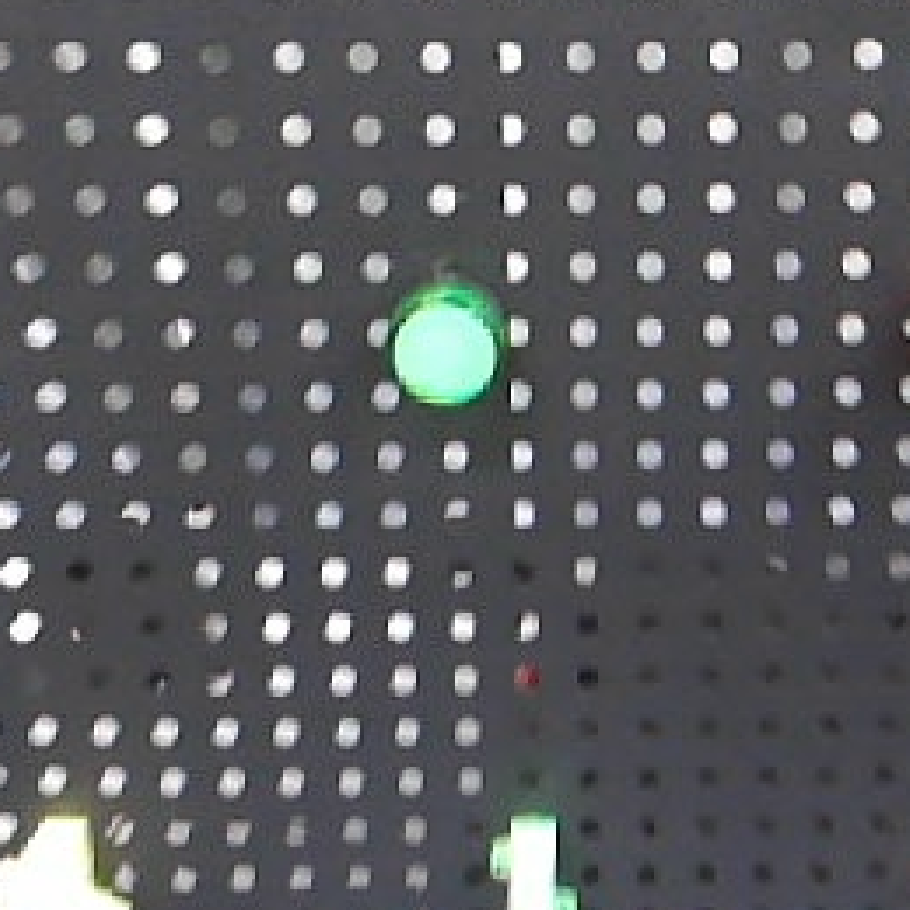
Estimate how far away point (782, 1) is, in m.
0.383
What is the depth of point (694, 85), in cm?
39.0
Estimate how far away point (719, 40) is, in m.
0.386
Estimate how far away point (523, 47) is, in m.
0.386
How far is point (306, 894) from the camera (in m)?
0.486
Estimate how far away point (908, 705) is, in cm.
46.1
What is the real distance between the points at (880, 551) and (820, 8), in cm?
13.3
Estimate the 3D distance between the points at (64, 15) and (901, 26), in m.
0.184
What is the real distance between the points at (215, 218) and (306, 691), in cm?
12.5
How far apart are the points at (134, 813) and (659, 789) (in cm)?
14.3
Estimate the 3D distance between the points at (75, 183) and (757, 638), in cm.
19.9
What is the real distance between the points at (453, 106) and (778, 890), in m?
0.230
